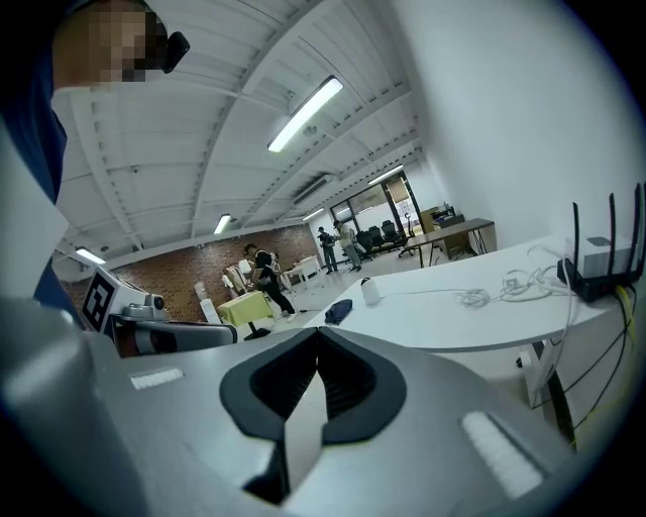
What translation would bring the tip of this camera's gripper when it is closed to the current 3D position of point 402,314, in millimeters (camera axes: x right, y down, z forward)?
(284, 152, 355)

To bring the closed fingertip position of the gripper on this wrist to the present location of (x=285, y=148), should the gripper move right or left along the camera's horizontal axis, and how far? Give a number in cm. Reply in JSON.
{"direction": "left", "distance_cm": 60.8}

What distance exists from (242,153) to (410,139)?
362.1 centimetres

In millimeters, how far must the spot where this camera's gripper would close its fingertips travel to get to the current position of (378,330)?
425

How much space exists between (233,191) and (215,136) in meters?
1.695

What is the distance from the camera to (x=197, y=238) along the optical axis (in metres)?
3.829

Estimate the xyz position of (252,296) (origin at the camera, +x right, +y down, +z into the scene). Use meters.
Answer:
(-1.066, 0.667, 2.244)

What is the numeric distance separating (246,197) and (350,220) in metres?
3.275

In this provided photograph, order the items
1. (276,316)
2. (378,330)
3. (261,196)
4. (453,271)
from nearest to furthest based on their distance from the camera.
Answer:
1. (378,330)
2. (453,271)
3. (276,316)
4. (261,196)

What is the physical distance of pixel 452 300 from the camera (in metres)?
0.392

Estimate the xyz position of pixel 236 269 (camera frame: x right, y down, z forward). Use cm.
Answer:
(-243.0, 43.7, 409.3)

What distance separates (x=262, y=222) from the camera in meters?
5.045

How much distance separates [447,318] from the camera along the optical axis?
33.5 cm

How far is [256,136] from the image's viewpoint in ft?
5.842

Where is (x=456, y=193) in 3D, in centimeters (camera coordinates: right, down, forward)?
(231.7, -103.4, 198.1)

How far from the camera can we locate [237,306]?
2.002m

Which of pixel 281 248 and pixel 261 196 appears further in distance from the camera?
pixel 281 248

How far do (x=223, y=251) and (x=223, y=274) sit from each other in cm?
70.8

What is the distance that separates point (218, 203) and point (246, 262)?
2.033m

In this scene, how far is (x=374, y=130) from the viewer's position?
2510 millimetres

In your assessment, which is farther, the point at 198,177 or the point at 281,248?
the point at 281,248

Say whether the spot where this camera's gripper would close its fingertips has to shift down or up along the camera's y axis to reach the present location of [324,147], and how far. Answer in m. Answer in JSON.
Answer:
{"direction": "up", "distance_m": 1.932}

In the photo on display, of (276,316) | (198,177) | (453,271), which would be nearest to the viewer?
(453,271)

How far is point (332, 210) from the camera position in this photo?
5236mm

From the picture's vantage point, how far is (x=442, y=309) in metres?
0.381

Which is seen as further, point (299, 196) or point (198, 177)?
point (299, 196)

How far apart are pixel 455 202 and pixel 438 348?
3.244 metres
